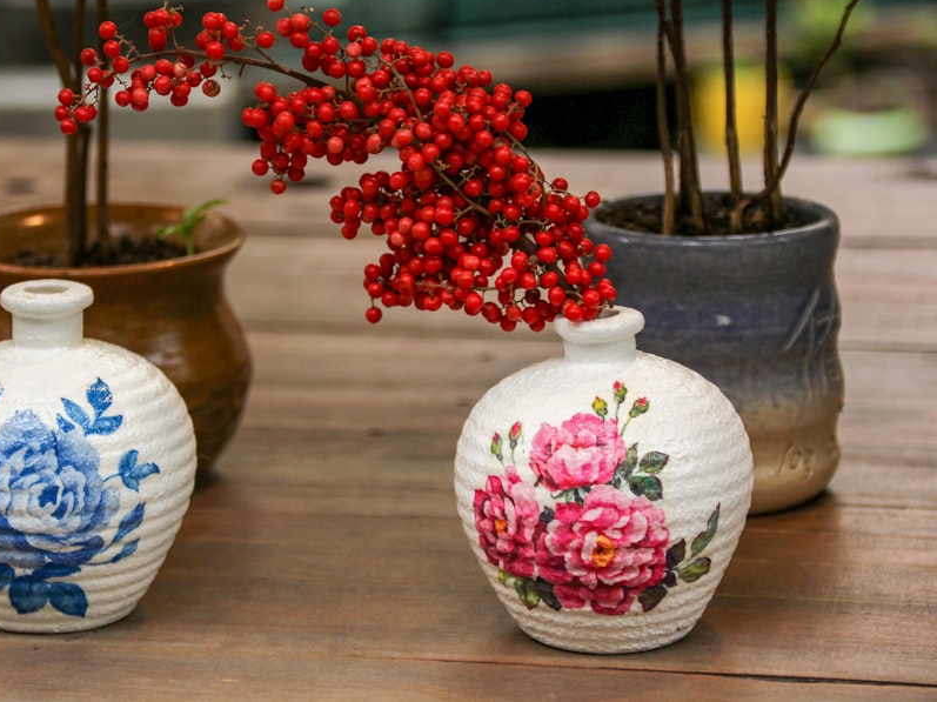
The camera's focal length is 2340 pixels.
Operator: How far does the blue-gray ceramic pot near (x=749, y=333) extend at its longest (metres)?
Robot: 0.150 m
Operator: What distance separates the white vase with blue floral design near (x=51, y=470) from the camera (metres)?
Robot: 0.939 m
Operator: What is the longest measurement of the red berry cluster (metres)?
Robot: 0.225 m
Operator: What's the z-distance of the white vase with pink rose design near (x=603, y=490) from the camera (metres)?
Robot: 0.919 m
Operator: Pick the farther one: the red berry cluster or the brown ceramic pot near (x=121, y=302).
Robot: The brown ceramic pot
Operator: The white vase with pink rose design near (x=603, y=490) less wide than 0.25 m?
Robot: Yes
